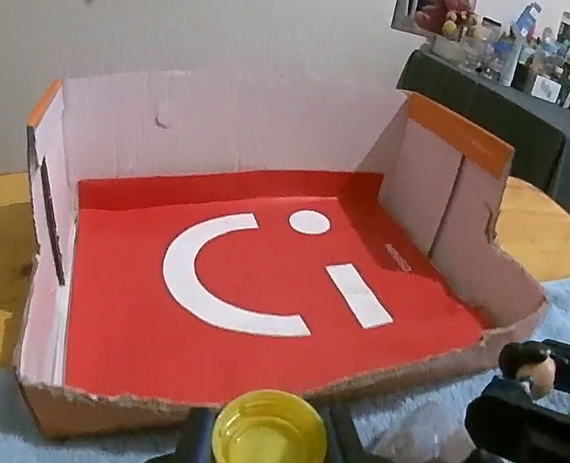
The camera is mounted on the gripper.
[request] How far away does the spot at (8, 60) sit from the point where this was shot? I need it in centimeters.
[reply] Maybe 101.6 centimeters.
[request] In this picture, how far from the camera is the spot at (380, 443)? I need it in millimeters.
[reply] 183 millimeters from the camera.
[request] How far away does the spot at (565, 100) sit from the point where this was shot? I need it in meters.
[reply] Close to 1.227 meters.
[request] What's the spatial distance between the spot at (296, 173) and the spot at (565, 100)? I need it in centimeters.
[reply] 130.6 centimeters or so.
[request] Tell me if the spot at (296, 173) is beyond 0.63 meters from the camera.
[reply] no
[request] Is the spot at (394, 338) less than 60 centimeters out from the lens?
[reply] yes
